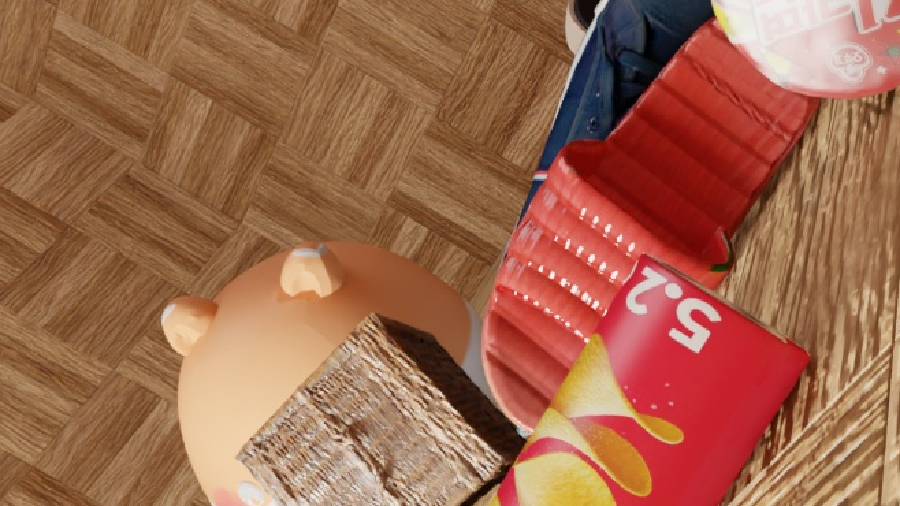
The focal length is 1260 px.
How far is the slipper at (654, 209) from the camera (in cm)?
62.8
